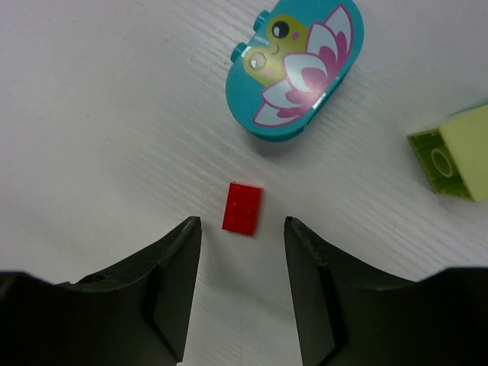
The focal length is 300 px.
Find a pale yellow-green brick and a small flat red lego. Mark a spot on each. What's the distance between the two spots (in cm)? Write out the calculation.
Pale yellow-green brick: pixel (455, 155), depth ~ 10.9 cm
Small flat red lego: pixel (242, 208), depth ~ 14.7 cm
Offset across the image ~ 8.1 cm
Depth offset = 14.7 - 10.9 = 3.8 cm
Distance = sqrt(offset across the image**2 + depth offset**2) = sqrt(8.1**2 + 3.8**2) = 8.9 cm
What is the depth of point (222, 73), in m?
0.15
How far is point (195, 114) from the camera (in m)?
0.15
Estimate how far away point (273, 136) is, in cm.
12.0
